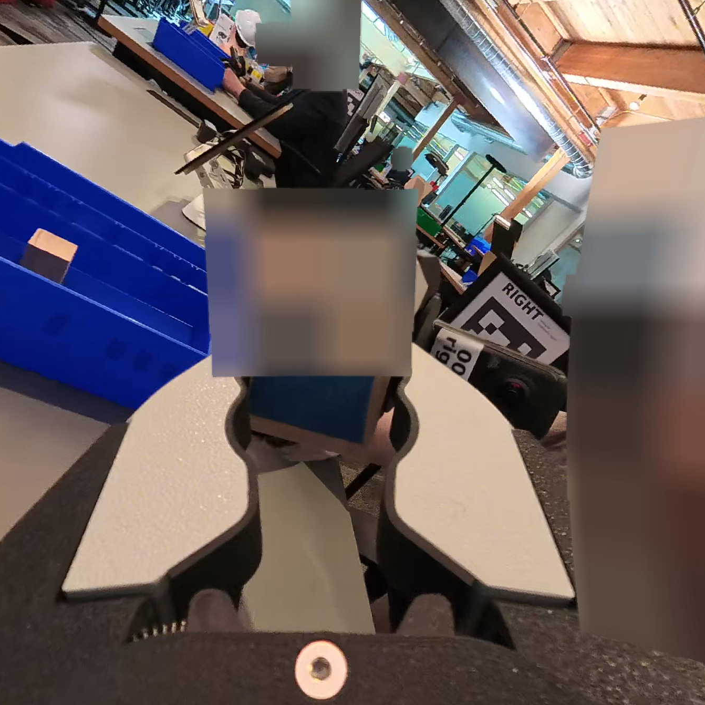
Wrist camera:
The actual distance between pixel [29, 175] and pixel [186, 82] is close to 147.5 cm.
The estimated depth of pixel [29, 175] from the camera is 42.9 cm.
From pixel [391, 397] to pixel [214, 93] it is 212.4 cm.
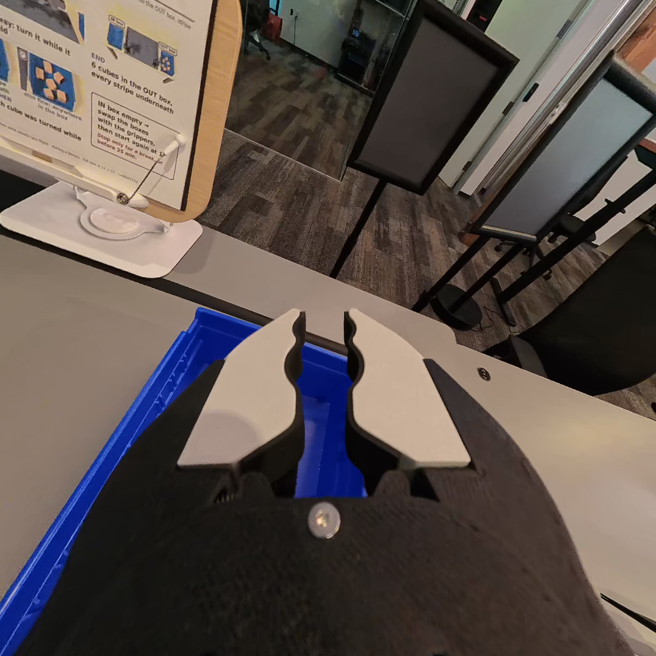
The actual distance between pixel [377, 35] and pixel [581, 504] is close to 679.6 cm.
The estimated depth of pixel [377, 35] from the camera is 470.4 cm.
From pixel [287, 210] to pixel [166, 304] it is 176.7 cm.
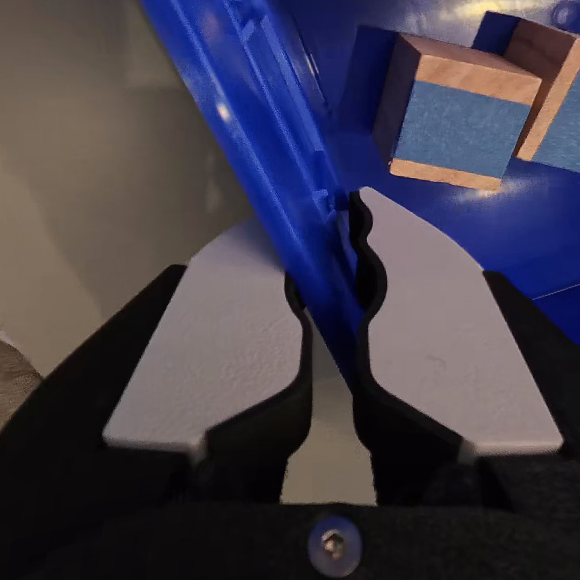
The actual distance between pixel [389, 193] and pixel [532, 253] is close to 7.9 cm.
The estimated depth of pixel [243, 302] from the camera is 8.9 cm.
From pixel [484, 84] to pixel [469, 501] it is 11.4 cm.
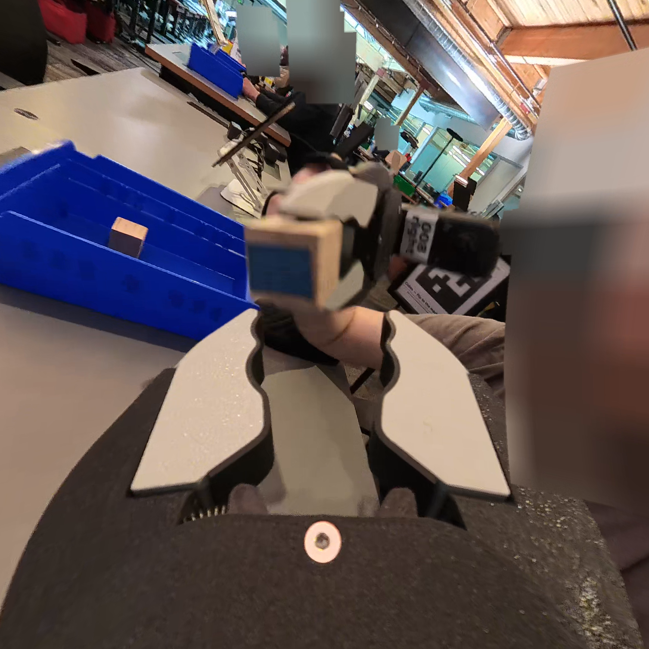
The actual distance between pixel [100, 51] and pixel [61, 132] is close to 449.5 cm.
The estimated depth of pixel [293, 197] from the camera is 14.8 cm.
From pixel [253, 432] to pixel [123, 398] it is 31.4 cm.
